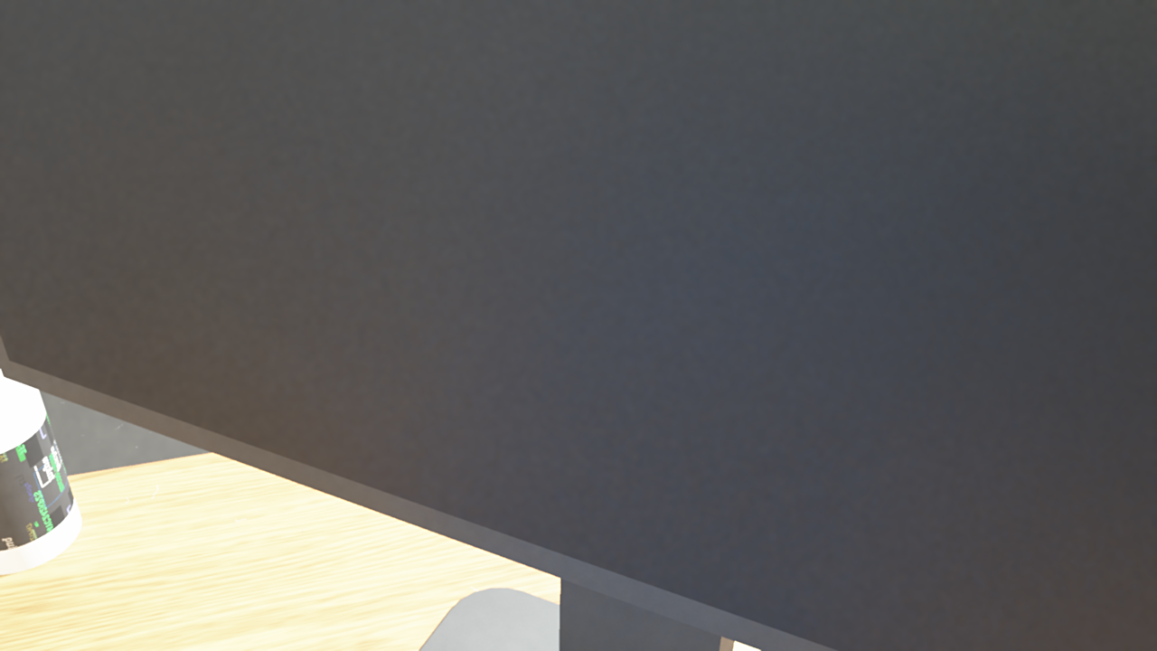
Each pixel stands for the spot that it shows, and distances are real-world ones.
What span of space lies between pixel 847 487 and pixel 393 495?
14.9 centimetres

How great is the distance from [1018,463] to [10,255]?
33.5 cm

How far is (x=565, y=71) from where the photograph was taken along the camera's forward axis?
0.670 feet

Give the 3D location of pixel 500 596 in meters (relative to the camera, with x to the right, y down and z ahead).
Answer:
(-0.037, 0.128, 0.429)

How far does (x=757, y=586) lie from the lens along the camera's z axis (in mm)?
250

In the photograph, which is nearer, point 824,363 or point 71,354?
point 824,363

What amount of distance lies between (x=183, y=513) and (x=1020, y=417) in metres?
0.43

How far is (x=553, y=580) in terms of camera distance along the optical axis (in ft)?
1.48

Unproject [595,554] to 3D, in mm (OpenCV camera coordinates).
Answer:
(5, 68, 271)

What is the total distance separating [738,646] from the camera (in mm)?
419

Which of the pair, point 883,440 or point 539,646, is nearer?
point 883,440

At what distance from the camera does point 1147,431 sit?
186 millimetres

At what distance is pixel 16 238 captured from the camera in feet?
1.06

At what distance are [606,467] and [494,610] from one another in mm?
197

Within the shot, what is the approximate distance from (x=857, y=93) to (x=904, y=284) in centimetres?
4.2

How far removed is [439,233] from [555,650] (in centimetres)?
23.5

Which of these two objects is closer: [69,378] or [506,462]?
[506,462]

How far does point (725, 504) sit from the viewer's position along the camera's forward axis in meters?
0.24

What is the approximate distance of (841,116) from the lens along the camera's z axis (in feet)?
0.60

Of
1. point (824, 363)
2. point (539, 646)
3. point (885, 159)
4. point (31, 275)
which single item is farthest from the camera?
point (539, 646)

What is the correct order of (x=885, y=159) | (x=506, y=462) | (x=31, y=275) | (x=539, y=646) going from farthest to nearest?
1. (x=539, y=646)
2. (x=31, y=275)
3. (x=506, y=462)
4. (x=885, y=159)

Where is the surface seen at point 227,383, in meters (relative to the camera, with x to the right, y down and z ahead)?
(-0.120, 0.020, 0.310)

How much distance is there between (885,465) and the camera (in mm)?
215
